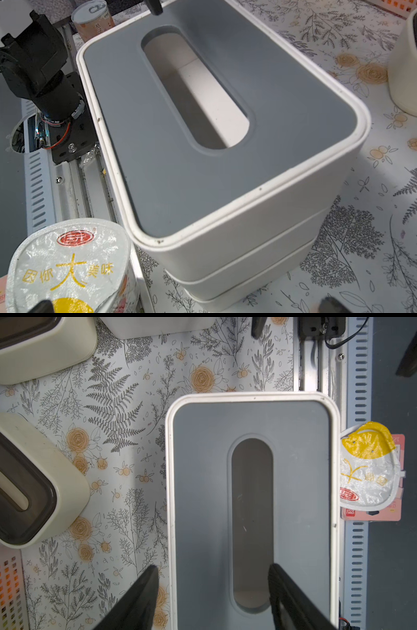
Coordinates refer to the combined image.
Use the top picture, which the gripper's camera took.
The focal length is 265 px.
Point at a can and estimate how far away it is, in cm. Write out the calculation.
Location: (93, 19)
Opposite edges: (75, 27), (109, 9)
Span in pixels = √((109 - 75)² + (27 - 9)²) = 38 px
Actual span ≈ 7.5 cm
Depth = focal length × actual span / span in pixels = 265 × 7.5 / 38 = 52.3 cm
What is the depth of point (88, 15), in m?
0.521
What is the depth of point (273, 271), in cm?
22.4
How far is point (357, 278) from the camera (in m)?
0.243
